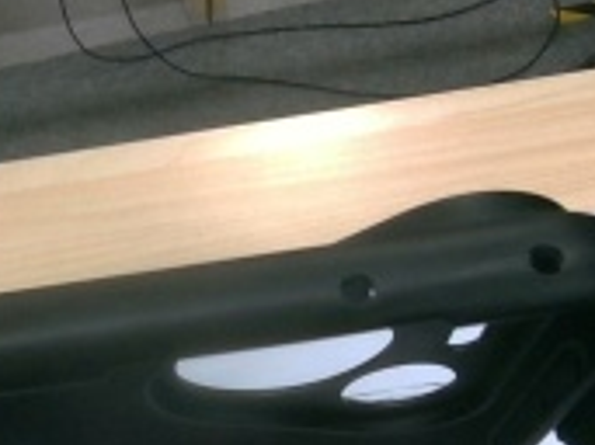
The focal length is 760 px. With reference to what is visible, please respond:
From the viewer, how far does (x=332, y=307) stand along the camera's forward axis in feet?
0.247

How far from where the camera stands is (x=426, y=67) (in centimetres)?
155.6

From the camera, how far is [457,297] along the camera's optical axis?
7.6 cm

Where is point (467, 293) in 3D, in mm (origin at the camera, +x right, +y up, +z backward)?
(16, -7, -76)

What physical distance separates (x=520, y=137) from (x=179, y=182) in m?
0.162

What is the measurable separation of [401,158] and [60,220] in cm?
15.8

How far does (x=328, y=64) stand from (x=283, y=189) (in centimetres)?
123.6

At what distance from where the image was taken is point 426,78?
60.46 inches

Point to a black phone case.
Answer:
(283, 391)

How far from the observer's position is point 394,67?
154.9 centimetres

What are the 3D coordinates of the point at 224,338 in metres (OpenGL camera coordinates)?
(-0.007, -0.012, -0.075)

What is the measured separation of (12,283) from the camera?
11.70 inches

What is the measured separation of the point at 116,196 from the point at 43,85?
1.217 m

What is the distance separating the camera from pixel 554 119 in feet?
1.270

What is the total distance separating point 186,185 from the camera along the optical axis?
1.116 ft
